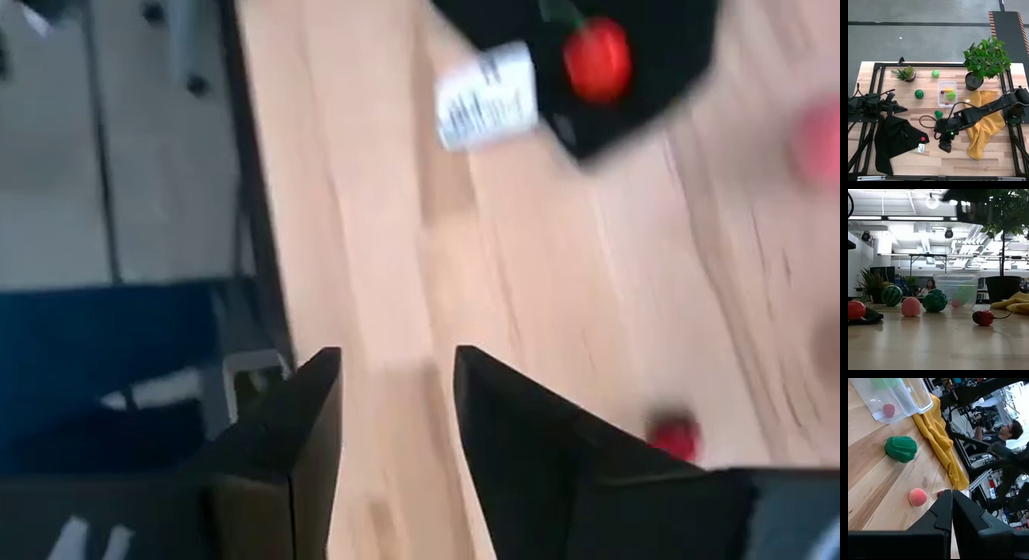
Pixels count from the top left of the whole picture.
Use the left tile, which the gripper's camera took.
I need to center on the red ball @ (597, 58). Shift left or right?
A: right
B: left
A
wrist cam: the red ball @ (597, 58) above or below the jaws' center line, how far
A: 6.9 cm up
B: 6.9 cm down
A
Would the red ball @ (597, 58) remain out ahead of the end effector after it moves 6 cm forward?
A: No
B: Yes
B
